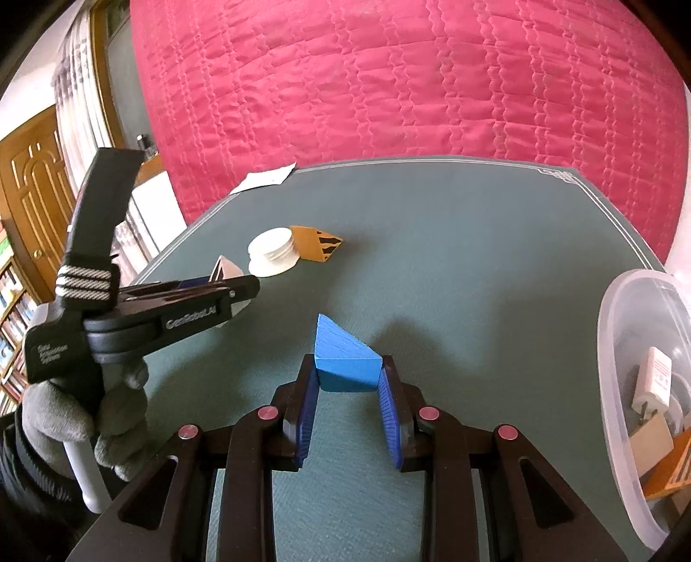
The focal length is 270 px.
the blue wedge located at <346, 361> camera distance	107 mm
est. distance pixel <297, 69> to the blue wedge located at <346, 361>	642 mm
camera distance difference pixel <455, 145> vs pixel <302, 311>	251 mm
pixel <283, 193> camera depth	457 mm
